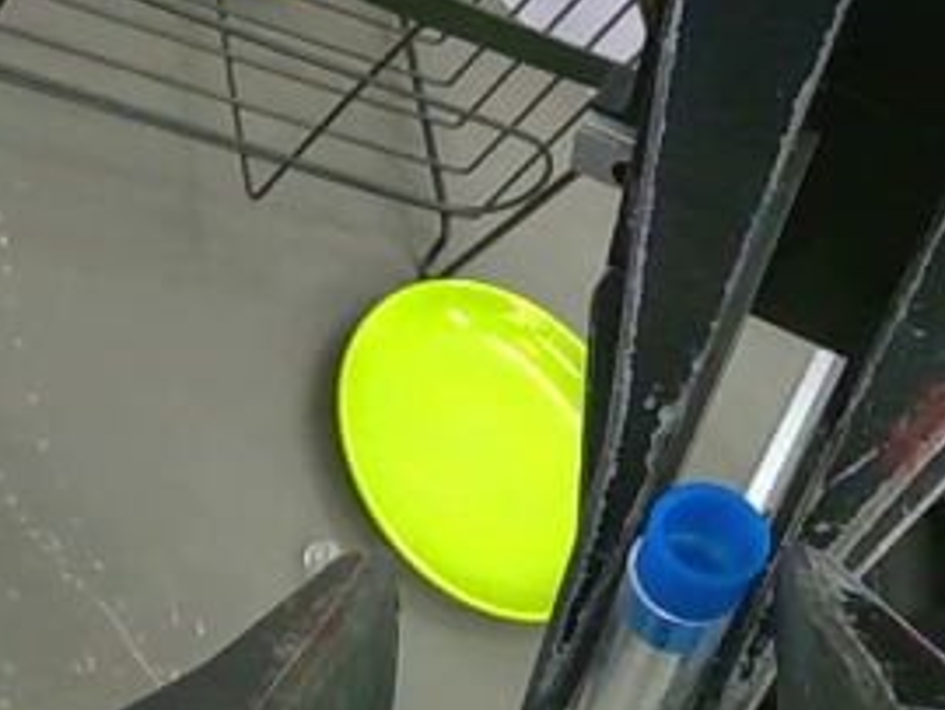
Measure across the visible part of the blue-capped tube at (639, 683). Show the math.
True span ≈ 1.1 cm
Opposite edges: (595, 661), (683, 705)
Apparent span = √((683 - 595)² + (705 - 661)²) = 98 px
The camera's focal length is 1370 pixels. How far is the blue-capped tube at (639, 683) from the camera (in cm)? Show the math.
Depth = focal length · true span / apparent span = 1370 · 1.1 / 98 = 15.4 cm
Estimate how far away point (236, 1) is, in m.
0.599
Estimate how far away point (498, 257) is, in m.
0.629
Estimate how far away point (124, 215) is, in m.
0.517
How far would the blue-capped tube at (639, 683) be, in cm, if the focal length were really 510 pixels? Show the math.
Depth = focal length · true span / apparent span = 510 · 1.1 / 98 = 5.7 cm
